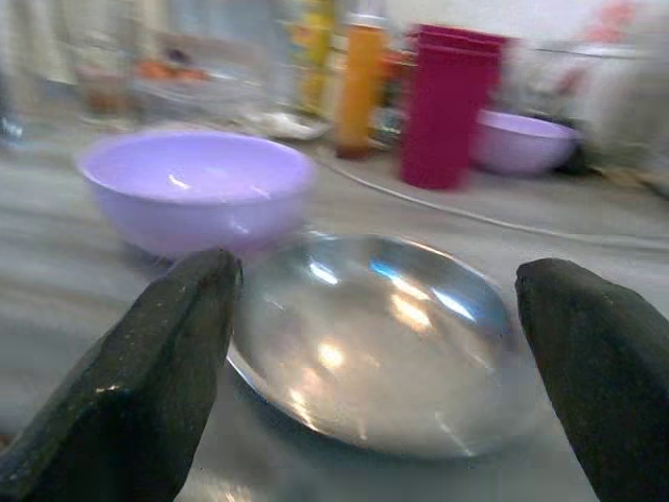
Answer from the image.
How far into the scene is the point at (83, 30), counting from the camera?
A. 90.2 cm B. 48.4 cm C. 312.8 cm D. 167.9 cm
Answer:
B.
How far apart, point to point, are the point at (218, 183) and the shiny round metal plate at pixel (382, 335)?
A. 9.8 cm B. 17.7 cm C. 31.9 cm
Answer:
B.
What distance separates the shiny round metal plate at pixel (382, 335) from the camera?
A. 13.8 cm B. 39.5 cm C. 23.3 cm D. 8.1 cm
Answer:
C.
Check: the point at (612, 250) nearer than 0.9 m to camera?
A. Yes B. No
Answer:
A.
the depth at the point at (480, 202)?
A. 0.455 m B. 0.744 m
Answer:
A.
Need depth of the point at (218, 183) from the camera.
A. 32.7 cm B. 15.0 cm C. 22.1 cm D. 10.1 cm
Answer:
A.
